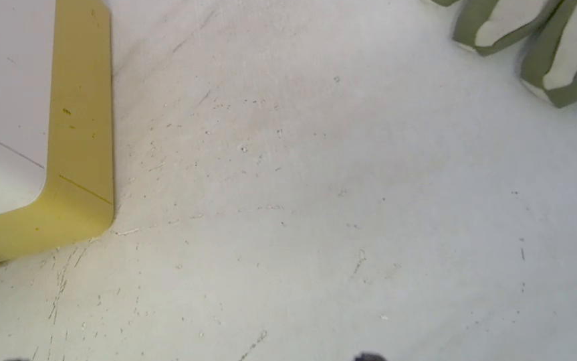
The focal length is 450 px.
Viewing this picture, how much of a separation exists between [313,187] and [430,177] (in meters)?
0.063

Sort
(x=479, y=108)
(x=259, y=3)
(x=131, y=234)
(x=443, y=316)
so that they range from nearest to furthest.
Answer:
(x=443, y=316) < (x=479, y=108) < (x=131, y=234) < (x=259, y=3)

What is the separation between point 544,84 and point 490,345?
4.86 inches

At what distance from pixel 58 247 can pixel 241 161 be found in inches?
5.82

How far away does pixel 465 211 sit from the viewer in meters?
0.263

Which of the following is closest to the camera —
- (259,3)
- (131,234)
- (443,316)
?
(443,316)

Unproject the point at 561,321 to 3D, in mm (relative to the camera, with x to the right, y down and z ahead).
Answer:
(116, 56, 242)

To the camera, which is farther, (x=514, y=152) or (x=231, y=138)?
(x=231, y=138)

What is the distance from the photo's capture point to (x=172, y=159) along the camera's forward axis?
1.020 feet

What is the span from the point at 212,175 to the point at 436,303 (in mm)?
142

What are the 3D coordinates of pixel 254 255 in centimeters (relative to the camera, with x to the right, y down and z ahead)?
(-2.3, 4.1, 27.8)

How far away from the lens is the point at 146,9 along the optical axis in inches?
14.17

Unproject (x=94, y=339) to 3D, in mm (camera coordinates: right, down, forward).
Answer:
(-126, 95, 282)

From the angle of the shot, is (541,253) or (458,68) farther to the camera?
(458,68)

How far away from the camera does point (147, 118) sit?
0.326 metres

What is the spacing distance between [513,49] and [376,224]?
0.398 feet

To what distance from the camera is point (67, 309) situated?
29.3 centimetres

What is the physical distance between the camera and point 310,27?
0.317 m

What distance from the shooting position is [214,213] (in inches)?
11.50

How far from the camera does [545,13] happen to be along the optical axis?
273 millimetres

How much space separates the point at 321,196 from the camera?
0.281 m

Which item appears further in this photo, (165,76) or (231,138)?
(165,76)

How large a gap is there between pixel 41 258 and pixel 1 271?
0.123 feet
